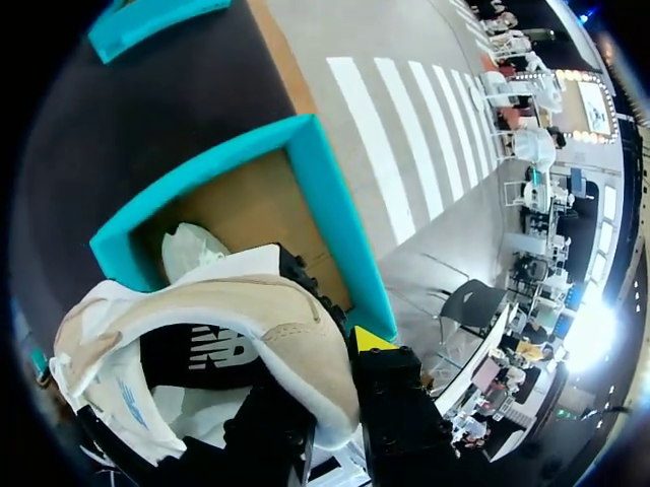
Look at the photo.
proximity winner point (x=446, y=270) vs point (x=436, y=186):
Point (x=436, y=186).
point (x=434, y=198) z-depth:
1.7m.
deeper object, point (x=327, y=108) vs point (x=485, y=274):
Point (x=485, y=274).
